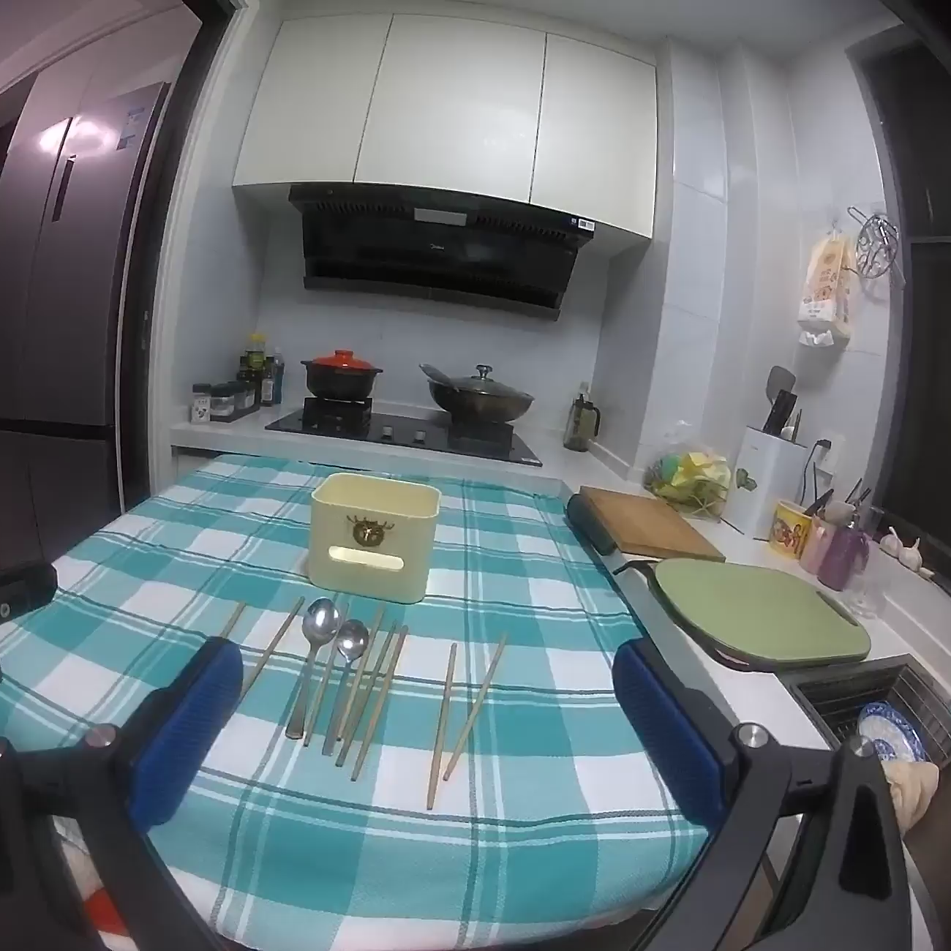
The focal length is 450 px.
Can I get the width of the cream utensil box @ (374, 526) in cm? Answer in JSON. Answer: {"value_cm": 15}
